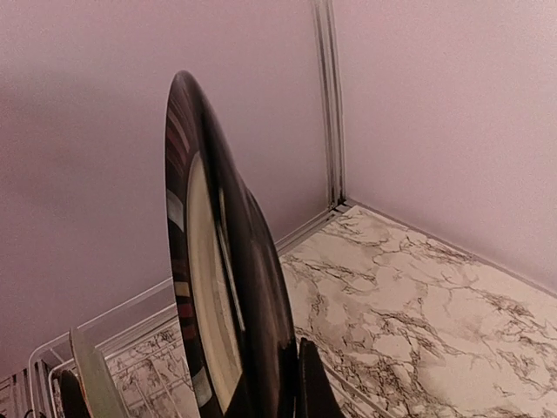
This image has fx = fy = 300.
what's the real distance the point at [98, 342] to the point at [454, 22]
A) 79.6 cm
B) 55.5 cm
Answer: A)
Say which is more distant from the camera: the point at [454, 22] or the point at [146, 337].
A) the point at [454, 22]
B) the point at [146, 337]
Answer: B)
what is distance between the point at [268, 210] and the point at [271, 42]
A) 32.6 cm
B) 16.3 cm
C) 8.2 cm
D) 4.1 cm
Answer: A)
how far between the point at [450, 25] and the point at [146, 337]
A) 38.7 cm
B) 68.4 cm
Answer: B)
